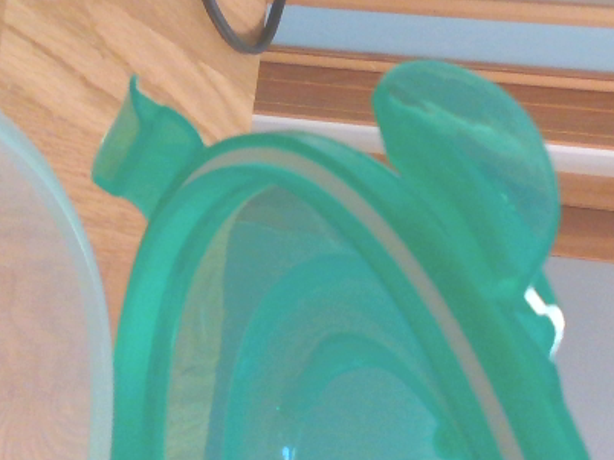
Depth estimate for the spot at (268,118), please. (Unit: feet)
6.9

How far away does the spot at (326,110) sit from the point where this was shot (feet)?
6.6

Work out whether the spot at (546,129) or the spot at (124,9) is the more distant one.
spot at (546,129)

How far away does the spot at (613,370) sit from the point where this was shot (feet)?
6.4

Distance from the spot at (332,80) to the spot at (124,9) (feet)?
5.4

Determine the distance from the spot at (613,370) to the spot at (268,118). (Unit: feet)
3.1

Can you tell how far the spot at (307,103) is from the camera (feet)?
6.7

